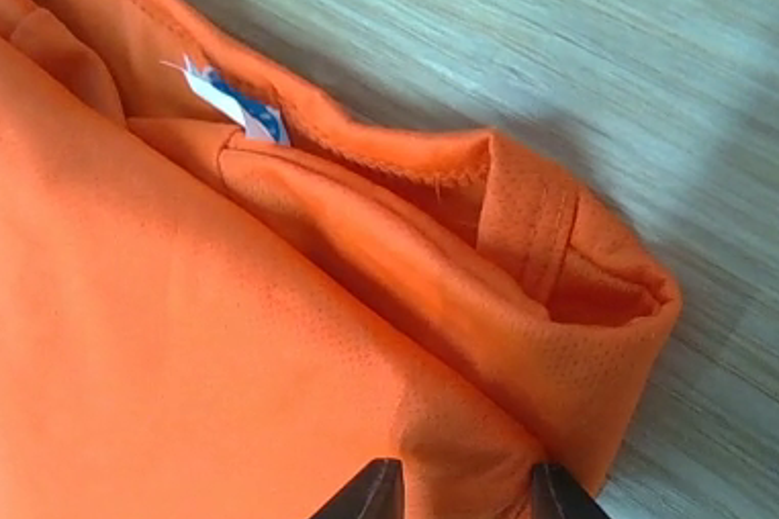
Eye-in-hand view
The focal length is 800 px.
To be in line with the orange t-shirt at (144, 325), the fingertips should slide 2.7 inches left.
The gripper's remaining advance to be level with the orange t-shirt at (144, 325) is 1.5 inches.
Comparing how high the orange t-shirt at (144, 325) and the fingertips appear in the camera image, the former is higher.
